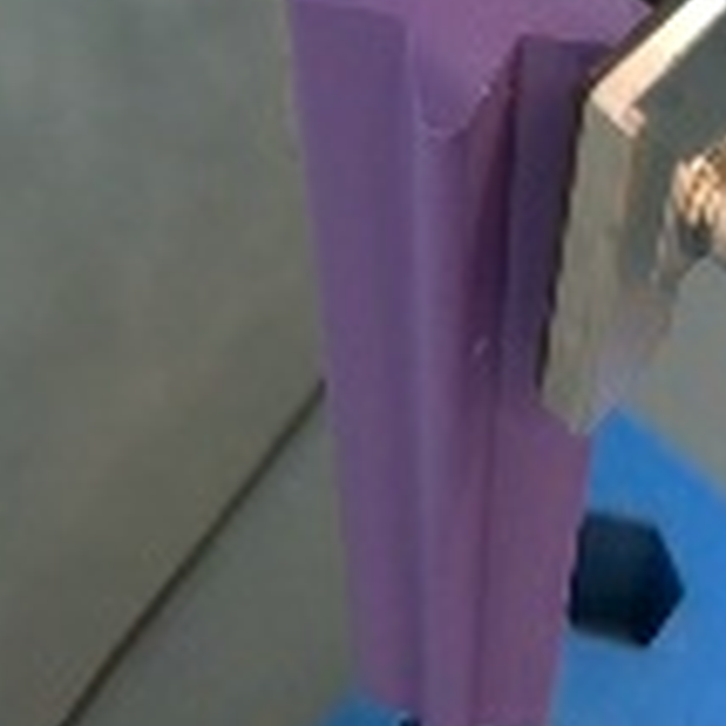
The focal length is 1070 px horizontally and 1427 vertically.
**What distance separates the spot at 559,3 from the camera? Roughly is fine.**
5 inches

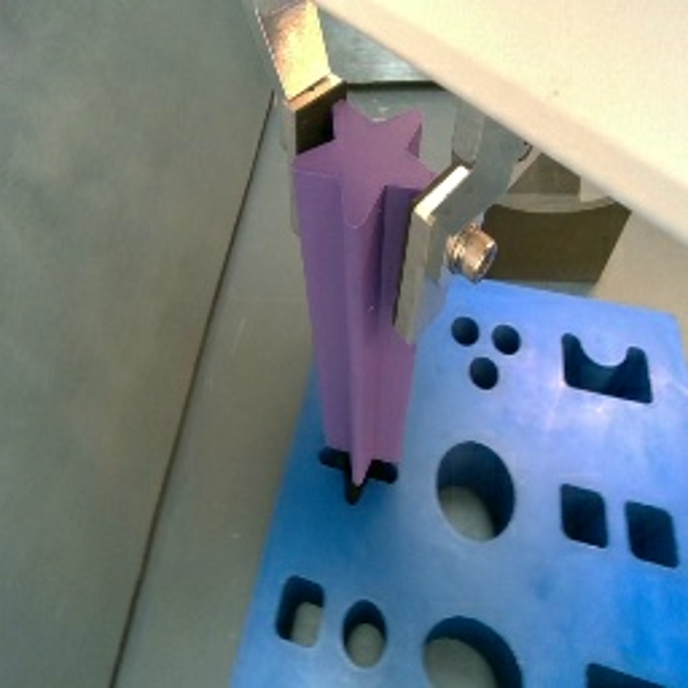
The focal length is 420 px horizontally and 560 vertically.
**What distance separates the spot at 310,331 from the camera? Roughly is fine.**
14 inches

